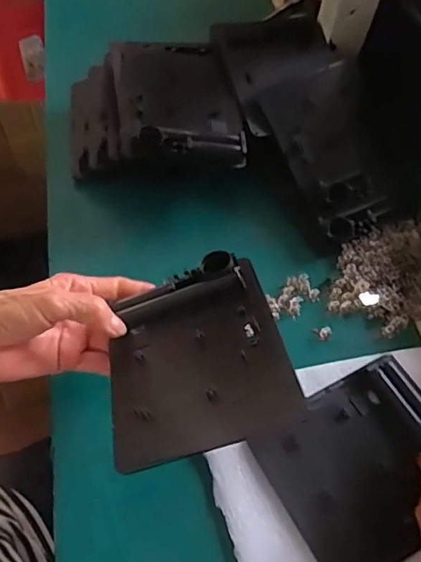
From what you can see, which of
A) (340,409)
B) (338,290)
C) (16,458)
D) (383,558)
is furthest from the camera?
(16,458)

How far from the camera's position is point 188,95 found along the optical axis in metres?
0.481

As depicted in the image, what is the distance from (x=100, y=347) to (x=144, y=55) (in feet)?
0.990

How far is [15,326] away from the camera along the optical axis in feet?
1.031

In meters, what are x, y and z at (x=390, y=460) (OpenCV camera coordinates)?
(0.121, 0.123, 0.384)

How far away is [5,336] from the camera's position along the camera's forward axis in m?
0.315

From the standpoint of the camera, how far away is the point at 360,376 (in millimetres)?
410

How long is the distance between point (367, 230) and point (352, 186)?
42 mm

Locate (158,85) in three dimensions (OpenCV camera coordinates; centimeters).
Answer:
(-5.1, -19.0, 47.6)

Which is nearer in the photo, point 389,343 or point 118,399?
point 118,399

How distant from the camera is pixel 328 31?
0.546 m

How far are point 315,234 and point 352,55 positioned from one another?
0.221 m

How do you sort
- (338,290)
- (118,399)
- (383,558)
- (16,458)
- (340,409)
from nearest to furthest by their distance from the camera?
(118,399) → (383,558) → (340,409) → (338,290) → (16,458)

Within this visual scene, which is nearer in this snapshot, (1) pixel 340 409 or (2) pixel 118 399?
(2) pixel 118 399

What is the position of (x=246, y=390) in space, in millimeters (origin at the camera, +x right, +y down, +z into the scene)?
(18, 61, 297)

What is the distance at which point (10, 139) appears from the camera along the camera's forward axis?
808 millimetres

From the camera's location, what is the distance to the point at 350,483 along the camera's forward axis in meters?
0.378

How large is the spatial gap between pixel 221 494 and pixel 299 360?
0.122 m

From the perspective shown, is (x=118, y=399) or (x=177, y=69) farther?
(x=177, y=69)

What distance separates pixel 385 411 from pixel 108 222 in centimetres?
29.3

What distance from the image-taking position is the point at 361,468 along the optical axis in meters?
0.383

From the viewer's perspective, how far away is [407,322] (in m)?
0.447

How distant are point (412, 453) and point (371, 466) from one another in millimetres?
29
